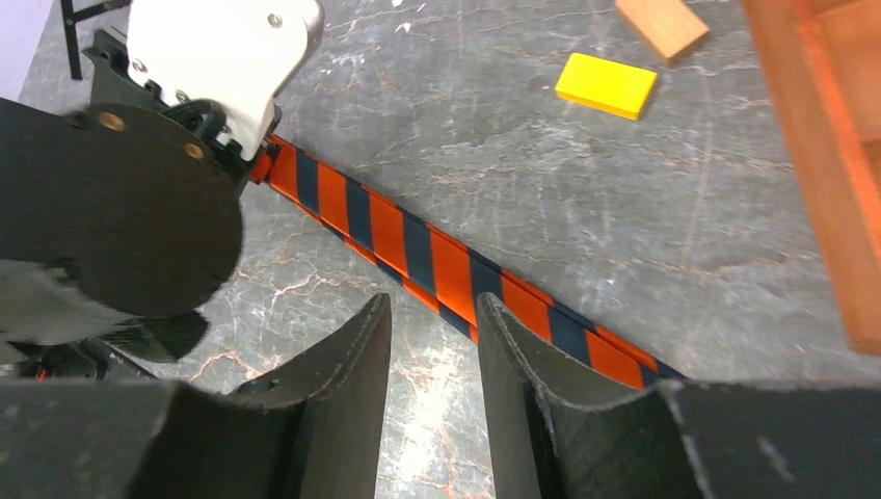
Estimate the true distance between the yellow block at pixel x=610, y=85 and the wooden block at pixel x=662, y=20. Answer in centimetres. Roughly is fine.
4 centimetres.

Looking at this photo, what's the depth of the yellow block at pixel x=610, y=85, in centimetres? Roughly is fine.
26 centimetres.

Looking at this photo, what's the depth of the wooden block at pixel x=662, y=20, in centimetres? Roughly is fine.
25 centimetres.

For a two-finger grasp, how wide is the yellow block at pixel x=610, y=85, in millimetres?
28 millimetres.

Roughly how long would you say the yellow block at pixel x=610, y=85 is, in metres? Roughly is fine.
0.05 metres.

